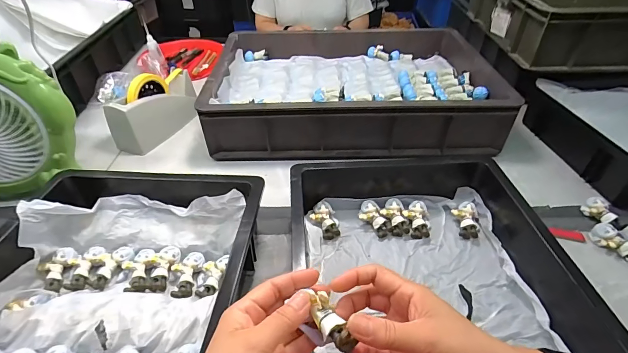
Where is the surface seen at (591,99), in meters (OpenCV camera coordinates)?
(0.571, -0.158, 0.692)

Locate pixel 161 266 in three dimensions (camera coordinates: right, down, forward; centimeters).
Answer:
(-19.6, 11.6, 43.5)

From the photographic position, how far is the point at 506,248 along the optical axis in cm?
45.4

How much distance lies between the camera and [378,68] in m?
0.807

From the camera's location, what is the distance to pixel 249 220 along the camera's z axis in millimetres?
420

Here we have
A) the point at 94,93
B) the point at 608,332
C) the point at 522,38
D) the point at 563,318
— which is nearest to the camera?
the point at 608,332

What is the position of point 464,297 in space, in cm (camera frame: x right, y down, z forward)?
(19.1, 15.3, 42.7)

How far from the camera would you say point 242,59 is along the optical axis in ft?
2.767

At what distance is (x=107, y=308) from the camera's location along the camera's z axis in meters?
0.395

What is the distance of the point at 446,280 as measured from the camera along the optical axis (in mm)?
449

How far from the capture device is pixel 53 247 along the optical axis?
45.2cm

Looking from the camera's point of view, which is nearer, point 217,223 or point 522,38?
point 217,223

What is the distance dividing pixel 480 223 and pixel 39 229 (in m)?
0.613

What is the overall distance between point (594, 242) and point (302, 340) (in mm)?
447

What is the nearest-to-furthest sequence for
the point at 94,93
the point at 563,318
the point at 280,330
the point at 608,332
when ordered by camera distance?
the point at 280,330 → the point at 608,332 → the point at 563,318 → the point at 94,93

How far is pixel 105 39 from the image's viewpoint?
869mm

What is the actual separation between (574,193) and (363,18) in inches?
33.87

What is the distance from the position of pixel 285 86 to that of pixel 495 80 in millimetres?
423

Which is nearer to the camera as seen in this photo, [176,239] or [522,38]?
[176,239]

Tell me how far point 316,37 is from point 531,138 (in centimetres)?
53.9

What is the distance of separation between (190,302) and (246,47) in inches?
25.75

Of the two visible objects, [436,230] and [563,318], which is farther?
[436,230]

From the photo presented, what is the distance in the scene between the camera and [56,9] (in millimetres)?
902
